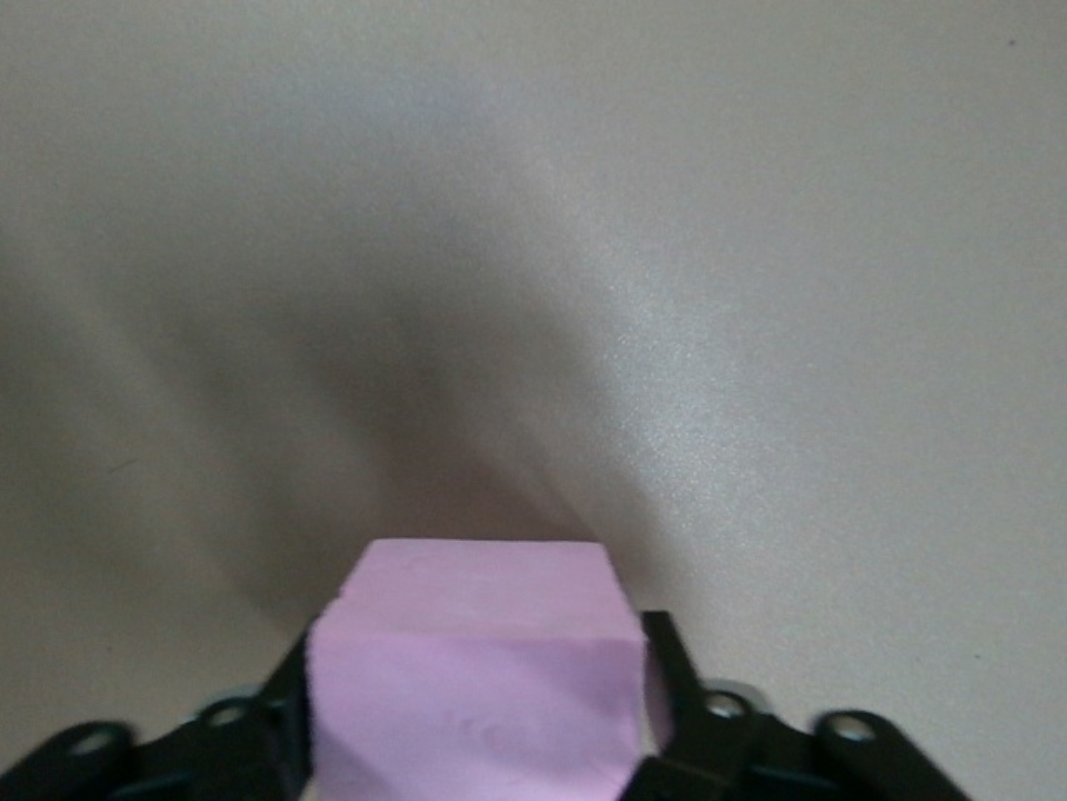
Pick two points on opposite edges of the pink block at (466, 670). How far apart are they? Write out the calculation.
Physical span ≈ 6.0 cm
Endpoints: (309, 670), (641, 670)
Span in pixels = 641 − 309 = 332 px
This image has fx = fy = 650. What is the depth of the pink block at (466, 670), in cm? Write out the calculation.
Distance = focal length × physical span / span in pixels = 650 × 6.0 / 332 = 11.7 cm
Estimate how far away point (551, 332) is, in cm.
16.9
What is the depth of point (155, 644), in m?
0.176
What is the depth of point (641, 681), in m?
0.118
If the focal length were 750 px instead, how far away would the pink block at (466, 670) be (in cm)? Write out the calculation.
Distance = focal length × physical span / span in pixels = 750 × 6.0 / 332 = 13.6 cm
